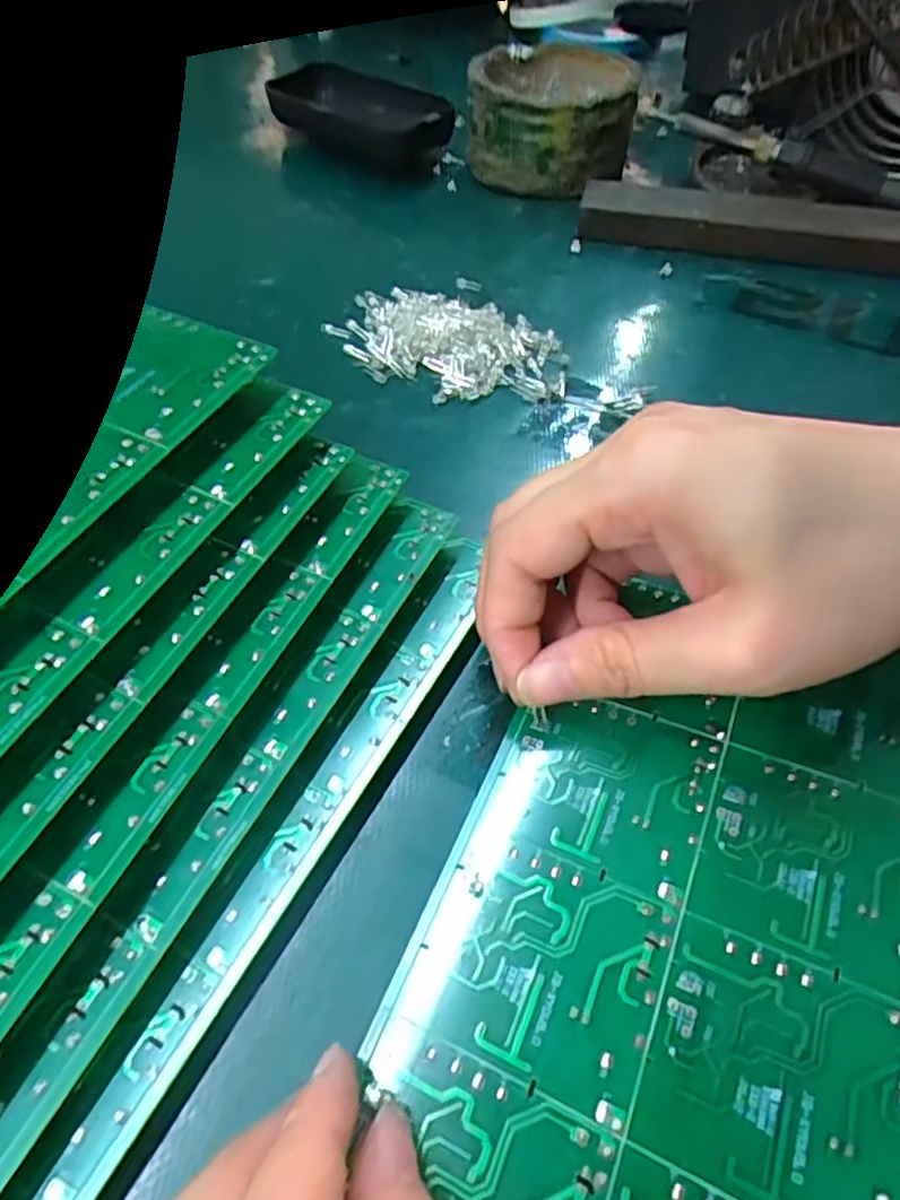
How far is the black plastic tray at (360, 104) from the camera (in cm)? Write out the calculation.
Edge pixels: (264, 85), (449, 141)
Real size ~ 10.3 cm
Size in the image = sqrt((449 - 264)**2 + (141 - 85)**2) = 193 px
Focal length ~ 700 px
Depth = focal length * real size / size in the image = 700 * 10.3 / 193 = 37.4 cm
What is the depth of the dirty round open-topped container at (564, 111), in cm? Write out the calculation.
Edge pixels: (468, 119), (634, 119)
Real size ~ 8.5 cm
Size in the image = 634 - 468 = 166 px
Depth = focal length * real size / size in the image = 700 * 8.5 / 166 = 35.8 cm
